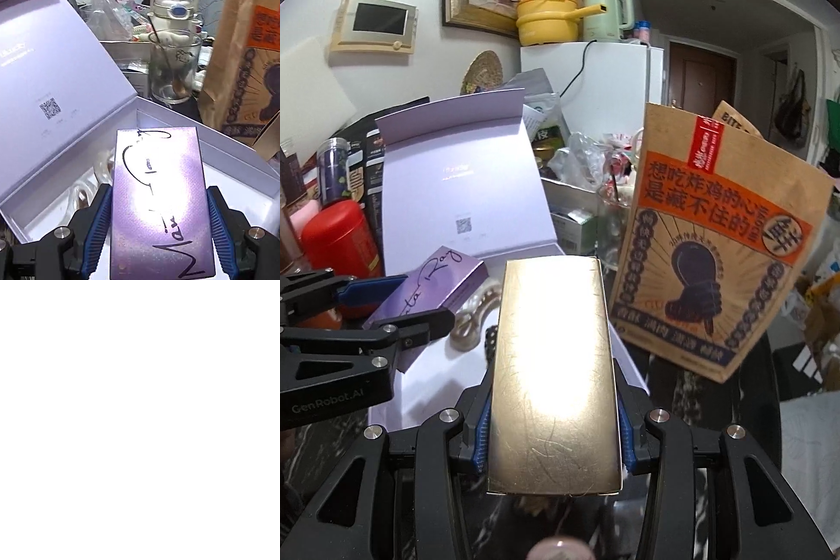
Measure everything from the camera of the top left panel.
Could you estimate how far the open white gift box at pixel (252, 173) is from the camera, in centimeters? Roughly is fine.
~24 cm
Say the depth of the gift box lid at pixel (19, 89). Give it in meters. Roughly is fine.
~0.21 m
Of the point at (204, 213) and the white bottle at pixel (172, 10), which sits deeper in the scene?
the white bottle at pixel (172, 10)
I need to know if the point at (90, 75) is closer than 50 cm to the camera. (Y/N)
Y
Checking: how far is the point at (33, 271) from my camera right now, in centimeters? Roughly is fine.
~7 cm
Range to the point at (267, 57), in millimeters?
~199 mm
